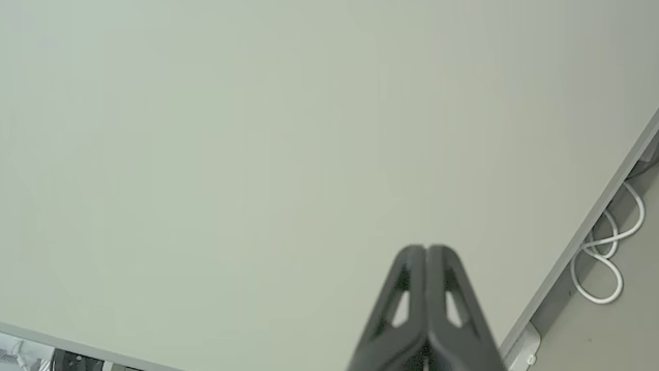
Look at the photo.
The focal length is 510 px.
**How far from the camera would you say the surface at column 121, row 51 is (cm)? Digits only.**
72.3

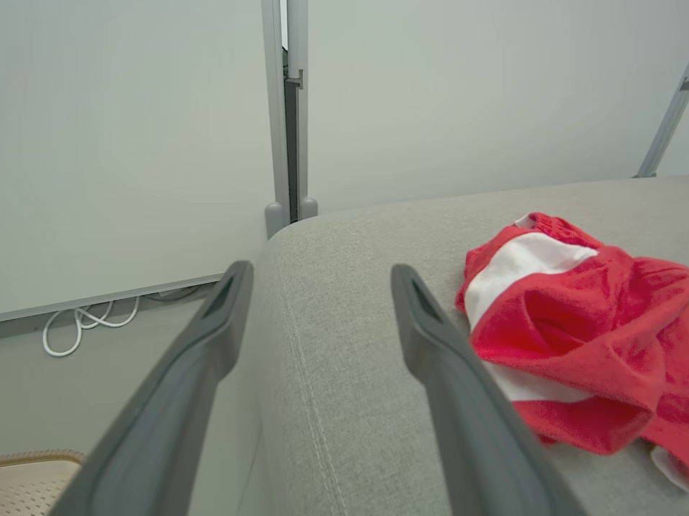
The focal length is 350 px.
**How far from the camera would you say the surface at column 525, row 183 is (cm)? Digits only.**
97.5

